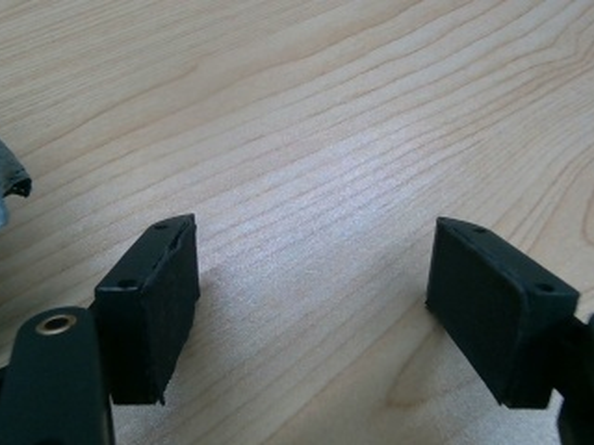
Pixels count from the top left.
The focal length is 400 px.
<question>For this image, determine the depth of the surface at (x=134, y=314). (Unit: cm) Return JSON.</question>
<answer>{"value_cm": 6.3}</answer>
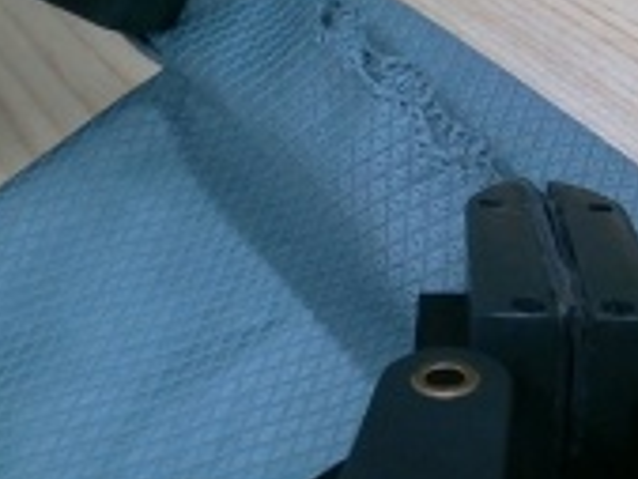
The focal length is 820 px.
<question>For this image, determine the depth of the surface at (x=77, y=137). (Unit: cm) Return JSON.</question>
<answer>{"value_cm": 18.3}</answer>
